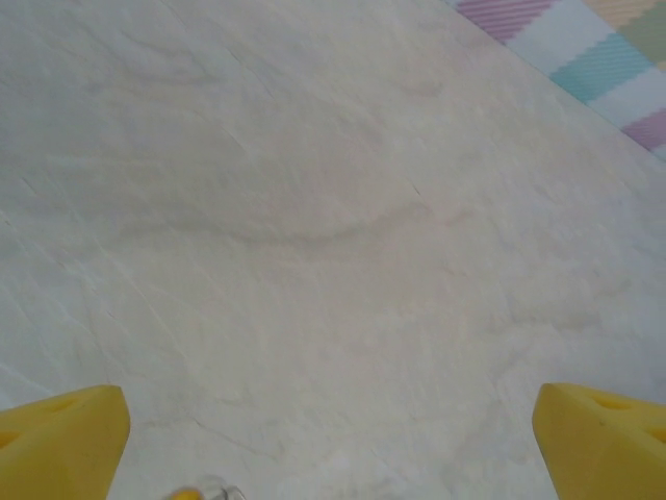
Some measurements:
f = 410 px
need distance the surface at <209, 271> to the surface at <322, 390>
Report lengths in cm. Roughly is fine.
Answer:
Roughly 11cm
How distant is the surface at <560, 333> from the surface at <390, 285> (cm)? Roughly is fine.
Answer:
Roughly 22cm
How far is the surface at <287, 475> to the surface at <504, 316> (cm)? Roughly is fine.
Answer:
Roughly 25cm
How far does the camera sit from the surface at <209, 271> (cm)? Roughly is fine.
Answer:
Roughly 26cm
What's farther from the viewpoint: the surface at <322, 390> or the surface at <504, 316>?
Answer:
The surface at <504, 316>
Which would the camera see as farther away: the surface at <287, 475> or the surface at <452, 345>?
Answer:
The surface at <452, 345>
What depth does the camera see the surface at <390, 285> at (cm)? Roughly is fine.
Answer:
Roughly 33cm
